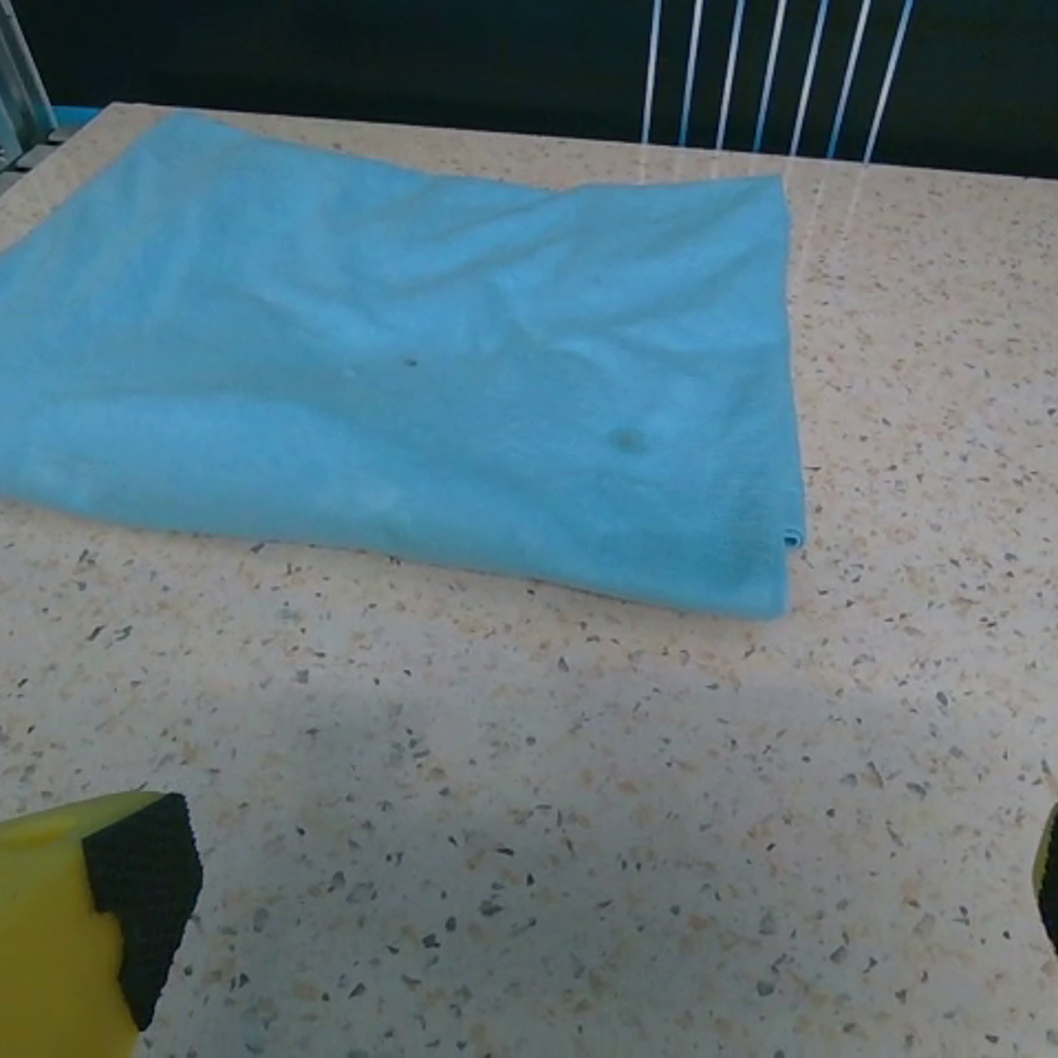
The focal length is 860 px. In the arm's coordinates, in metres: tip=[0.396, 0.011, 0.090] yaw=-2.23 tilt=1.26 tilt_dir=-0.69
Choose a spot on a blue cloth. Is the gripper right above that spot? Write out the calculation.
Blue cloth: pixel (256, 340)
Where the gripper would land: (576, 1043)
Offset right in the image ≈ -0.101 m
Offset up in the image ≈ 0.174 m
Image right, in the arm's axes = (cos(yaw), sin(yaw)) = (cos(-2.23), sin(-2.23)) = (-0.612, -0.790)
Image up, in the arm's axes = (-sin(yaw), cos(yaw)) = (0.790, -0.612)
Move = offset right × image right + offset up × image up = -0.101 × (-0.612, -0.790) + 0.174 × (0.790, -0.612) = (0.199, -0.027) m
Target = tip + move = (0.396, 0.011) + (0.199, -0.027) = (0.595, -0.016) m
Distance to move = √(0.199² + (-0.027)²) = 0.201 m
Lined up (within 0.02 m)? 0.201 ≥ 0.02, so no
